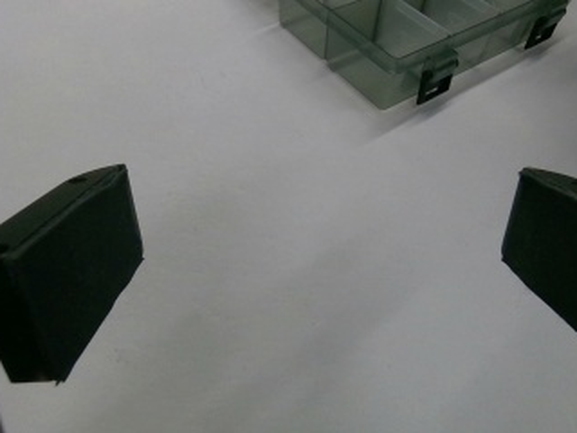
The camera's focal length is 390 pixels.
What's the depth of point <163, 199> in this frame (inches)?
8.6 inches
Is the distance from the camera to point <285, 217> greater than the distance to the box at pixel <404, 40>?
no
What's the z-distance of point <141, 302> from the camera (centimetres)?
18.6 centimetres
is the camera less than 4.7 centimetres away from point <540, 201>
no
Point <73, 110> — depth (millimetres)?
254 millimetres
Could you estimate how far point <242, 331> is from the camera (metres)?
0.179 metres
